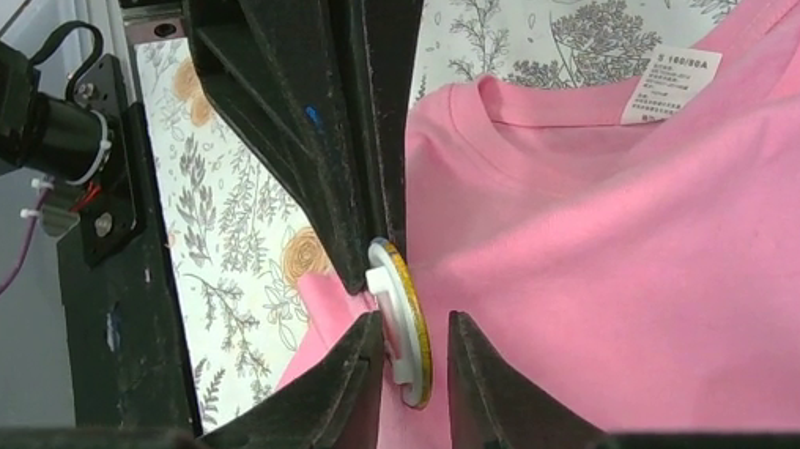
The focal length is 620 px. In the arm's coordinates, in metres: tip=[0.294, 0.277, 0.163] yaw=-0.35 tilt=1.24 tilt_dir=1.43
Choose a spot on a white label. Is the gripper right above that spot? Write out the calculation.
White label: at (677, 73)
Going straight down, the gripper lands at: (415, 326)
Offset right in the picture ≈ 0.052 m
Offset up in the picture ≈ 0.132 m
Picture right, in the arm's axes = (cos(yaw), sin(yaw)) = (cos(-0.35), sin(-0.35)) = (0.939, -0.343)
Picture up, in the arm's axes = (-sin(yaw), cos(yaw)) = (0.343, 0.939)
Move = offset right × picture right + offset up × picture up = 0.052 × (0.939, -0.343) + 0.132 × (0.343, 0.939) = (0.094, 0.106) m
New position = tip + move = (0.294, 0.277) + (0.094, 0.106) = (0.388, 0.383) m
Length of the move = √(0.094² + 0.106²) = 0.142 m
Lined up (within 0.02 m)? 0.142 ≥ 0.02, so no
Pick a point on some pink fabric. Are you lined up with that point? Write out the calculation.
Pink fabric: at (709, 270)
Going straight down, the gripper lands at: (415, 326)
Offset right in the picture ≈ 0.053 m
Offset up in the picture ≈ 0.039 m
Picture right, in the arm's axes = (cos(yaw), sin(yaw)) = (cos(-0.35), sin(-0.35)) = (0.939, -0.343)
Picture up, in the arm's axes = (-sin(yaw), cos(yaw)) = (0.343, 0.939)
Move = offset right × picture right + offset up × picture up = 0.053 × (0.939, -0.343) + 0.039 × (0.343, 0.939) = (0.063, 0.018) m
New position = tip + move = (0.294, 0.277) + (0.063, 0.018) = (0.357, 0.295) m
Length of the move = √(0.063² + 0.018²) = 0.066 m
Lined up (within 0.02 m)? 0.066 ≥ 0.02, so no
